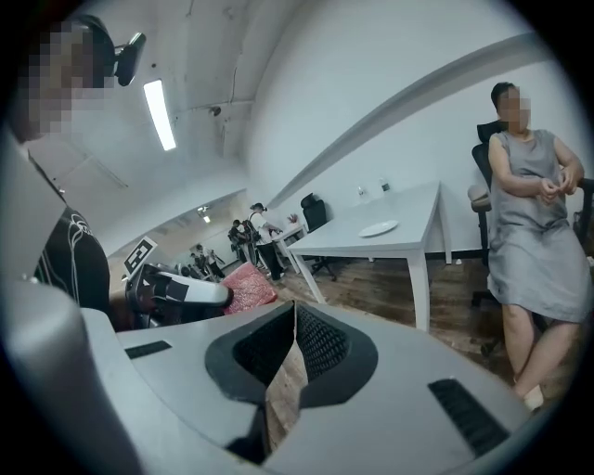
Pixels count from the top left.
Seen from the camera, which is farther off, the spot at (385, 183) or the spot at (316, 149)?
=> the spot at (316, 149)
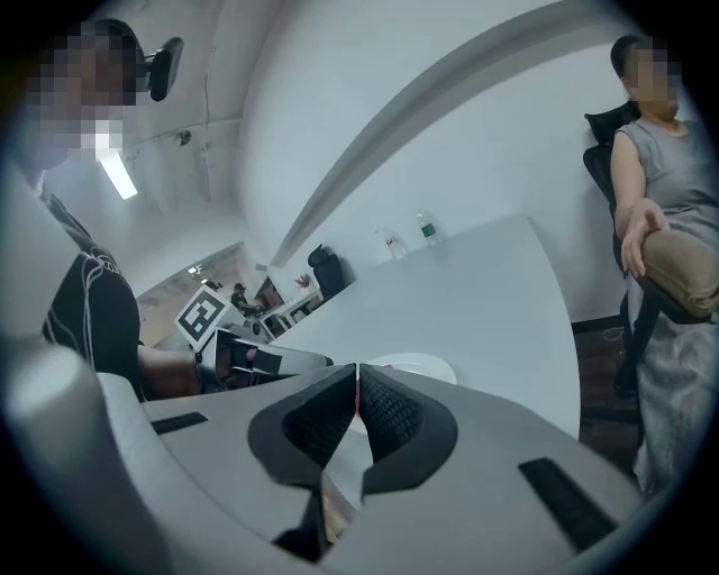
Seen from the camera, which is farther off, the spot at (275, 189) or the spot at (467, 316)?
=> the spot at (275, 189)
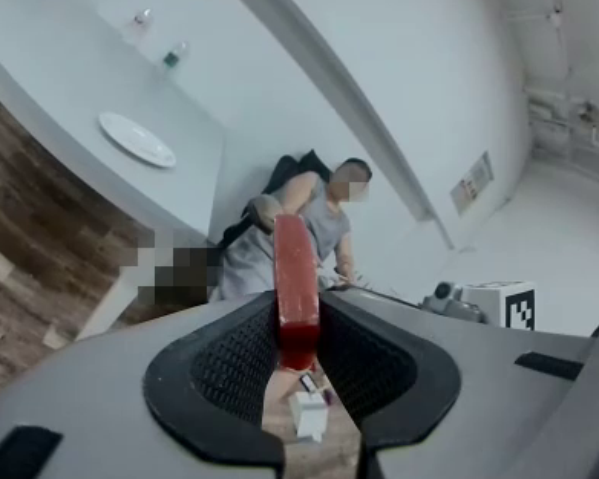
Seen from the camera, which is farther off, the spot at (406, 123) or the spot at (371, 227)?
=> the spot at (371, 227)
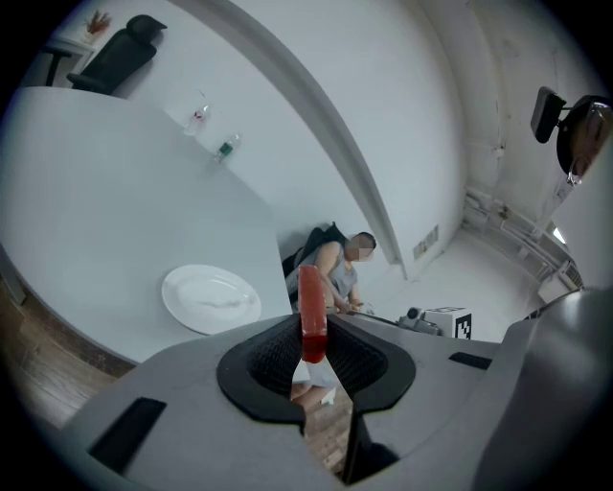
Seen from the camera, which is farther off, the spot at (261, 315) or the spot at (406, 251)?
=> the spot at (406, 251)
